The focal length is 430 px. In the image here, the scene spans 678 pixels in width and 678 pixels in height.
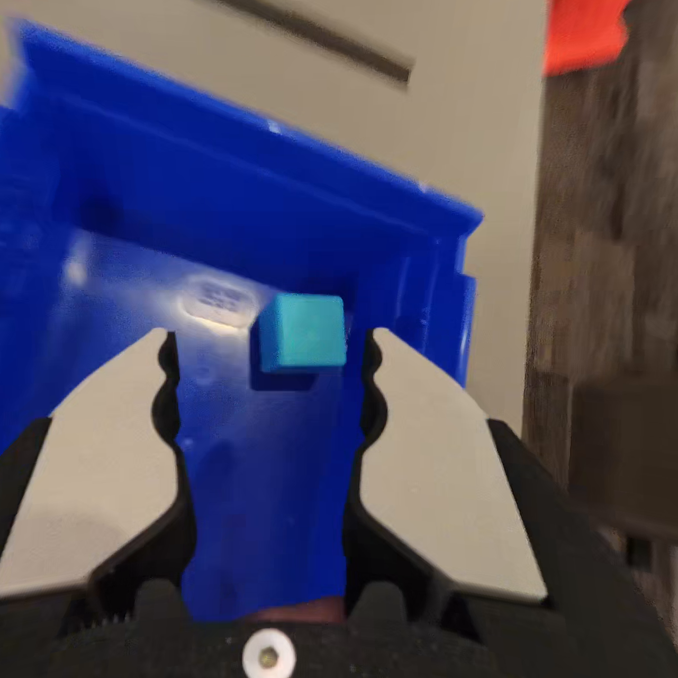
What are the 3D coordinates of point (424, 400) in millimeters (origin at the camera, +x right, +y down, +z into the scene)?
(18, 15, 99)

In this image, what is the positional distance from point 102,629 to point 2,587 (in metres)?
0.019

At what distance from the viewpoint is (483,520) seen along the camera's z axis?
0.238 feet

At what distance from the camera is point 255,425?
0.856ft

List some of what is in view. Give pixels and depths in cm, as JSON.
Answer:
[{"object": "teal cube", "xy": [302, 334], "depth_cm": 23.9}]

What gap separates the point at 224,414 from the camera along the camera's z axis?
253 millimetres

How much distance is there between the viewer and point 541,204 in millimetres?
1474

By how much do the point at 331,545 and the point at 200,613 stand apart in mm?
85

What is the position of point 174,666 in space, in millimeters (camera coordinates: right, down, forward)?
(-19, 37, 44)

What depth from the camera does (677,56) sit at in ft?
6.262

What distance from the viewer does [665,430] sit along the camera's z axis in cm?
118.4

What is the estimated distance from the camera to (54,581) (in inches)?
2.08

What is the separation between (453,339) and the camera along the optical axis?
0.218 metres
